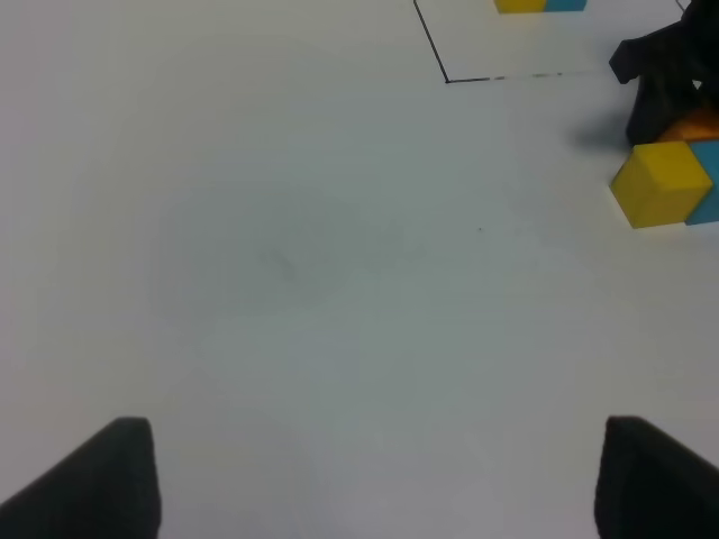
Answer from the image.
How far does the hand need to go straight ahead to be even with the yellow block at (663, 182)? 31.9 cm
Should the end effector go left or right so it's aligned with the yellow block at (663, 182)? right
